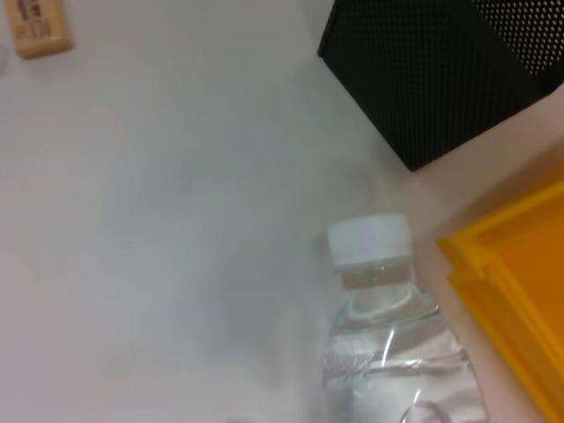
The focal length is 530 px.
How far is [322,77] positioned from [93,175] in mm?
111

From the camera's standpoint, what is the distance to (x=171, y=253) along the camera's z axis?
0.754 feet

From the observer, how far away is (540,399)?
20.3cm

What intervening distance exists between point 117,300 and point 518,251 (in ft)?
0.584

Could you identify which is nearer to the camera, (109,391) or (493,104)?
(493,104)

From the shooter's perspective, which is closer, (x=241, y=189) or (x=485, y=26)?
(x=485, y=26)

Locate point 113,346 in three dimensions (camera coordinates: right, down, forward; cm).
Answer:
(-7.3, 5.6, 22.4)

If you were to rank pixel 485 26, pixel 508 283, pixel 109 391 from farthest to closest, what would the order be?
pixel 109 391 > pixel 508 283 > pixel 485 26

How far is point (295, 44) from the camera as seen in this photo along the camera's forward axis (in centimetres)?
24.6

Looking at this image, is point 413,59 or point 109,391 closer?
point 413,59

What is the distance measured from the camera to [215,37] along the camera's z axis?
0.797 ft

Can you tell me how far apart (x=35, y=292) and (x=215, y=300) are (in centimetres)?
7.4

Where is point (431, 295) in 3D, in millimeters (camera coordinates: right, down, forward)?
(62, 36, 233)

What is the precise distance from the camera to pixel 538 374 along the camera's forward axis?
0.196 metres

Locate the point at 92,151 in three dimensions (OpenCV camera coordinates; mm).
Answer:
(-85, -27, 232)

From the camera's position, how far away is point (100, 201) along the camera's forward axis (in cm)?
23.0

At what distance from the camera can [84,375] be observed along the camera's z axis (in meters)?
0.221

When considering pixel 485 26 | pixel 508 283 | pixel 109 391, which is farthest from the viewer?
pixel 109 391

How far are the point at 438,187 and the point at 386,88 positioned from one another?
5.8cm

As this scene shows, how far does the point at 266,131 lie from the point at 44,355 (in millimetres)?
132

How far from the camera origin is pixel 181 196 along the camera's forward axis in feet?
0.765

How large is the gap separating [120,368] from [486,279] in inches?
5.84

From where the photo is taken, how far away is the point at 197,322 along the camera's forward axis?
22.8 centimetres
